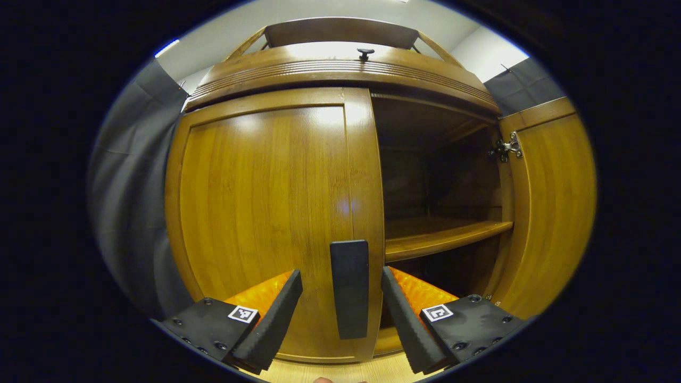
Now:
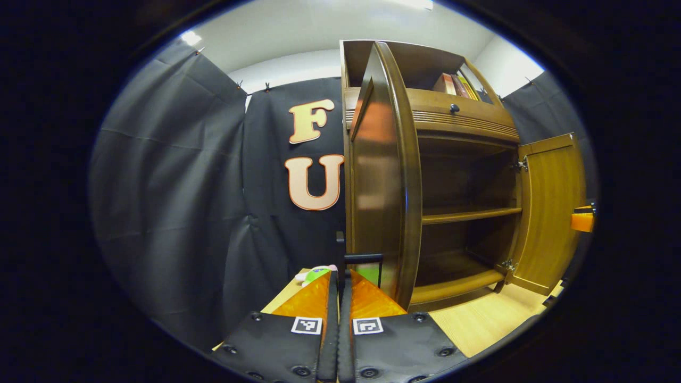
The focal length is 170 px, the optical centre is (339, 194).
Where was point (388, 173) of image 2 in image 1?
moved
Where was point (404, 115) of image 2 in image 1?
moved
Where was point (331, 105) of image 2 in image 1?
hidden
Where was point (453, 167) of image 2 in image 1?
[399, 162]
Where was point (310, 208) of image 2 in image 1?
hidden
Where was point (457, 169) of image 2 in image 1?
[407, 165]
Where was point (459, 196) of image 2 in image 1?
[411, 202]
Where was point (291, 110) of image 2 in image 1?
hidden
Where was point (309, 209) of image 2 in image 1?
hidden
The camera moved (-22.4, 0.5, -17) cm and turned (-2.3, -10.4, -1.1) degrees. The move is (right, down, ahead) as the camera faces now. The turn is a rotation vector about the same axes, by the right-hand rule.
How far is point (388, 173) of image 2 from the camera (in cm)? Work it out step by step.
Match in image 1: it moved, so can't triangulate
Depth by eye ≈ 13.5 cm
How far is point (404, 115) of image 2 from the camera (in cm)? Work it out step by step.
Match in image 1: it moved, so can't triangulate
Depth by eye ≈ 10.7 cm
